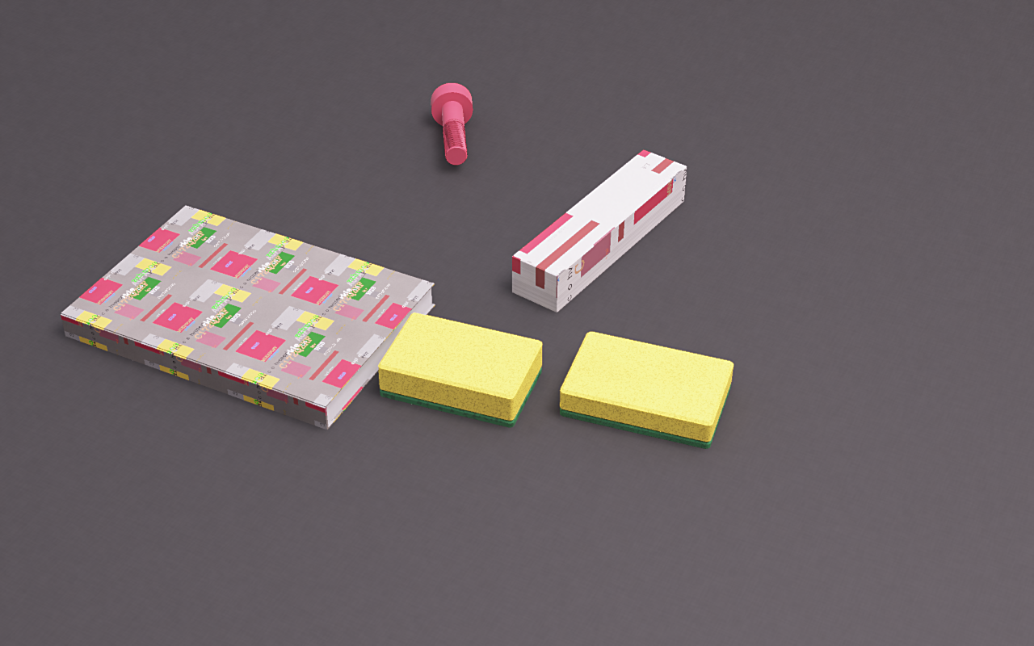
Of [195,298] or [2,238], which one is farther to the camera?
[2,238]

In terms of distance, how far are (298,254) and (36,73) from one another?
0.44 m

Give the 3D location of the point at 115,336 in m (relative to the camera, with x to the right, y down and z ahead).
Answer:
(-0.304, 0.010, 1.193)

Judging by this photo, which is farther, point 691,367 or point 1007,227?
point 1007,227

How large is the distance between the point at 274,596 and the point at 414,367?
21.1cm

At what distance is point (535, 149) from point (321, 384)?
15.15 inches

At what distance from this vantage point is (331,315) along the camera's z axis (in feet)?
3.97

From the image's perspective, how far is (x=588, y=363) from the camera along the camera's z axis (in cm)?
116.1

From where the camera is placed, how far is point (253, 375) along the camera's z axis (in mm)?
1153

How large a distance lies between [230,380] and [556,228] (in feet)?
0.96

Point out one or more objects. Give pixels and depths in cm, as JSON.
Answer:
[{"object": "sponge", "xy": [460, 369], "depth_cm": 114.7}, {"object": "book", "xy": [250, 314], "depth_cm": 120.9}]

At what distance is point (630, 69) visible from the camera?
1.54m

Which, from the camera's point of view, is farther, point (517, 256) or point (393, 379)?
point (517, 256)

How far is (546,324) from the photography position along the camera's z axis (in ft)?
4.06

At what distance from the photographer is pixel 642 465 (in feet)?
3.66

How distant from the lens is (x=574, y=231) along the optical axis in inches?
50.01

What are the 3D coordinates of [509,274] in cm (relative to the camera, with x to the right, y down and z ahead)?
(-0.6, -4.0, 128.7)

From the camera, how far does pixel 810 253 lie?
4.301 feet
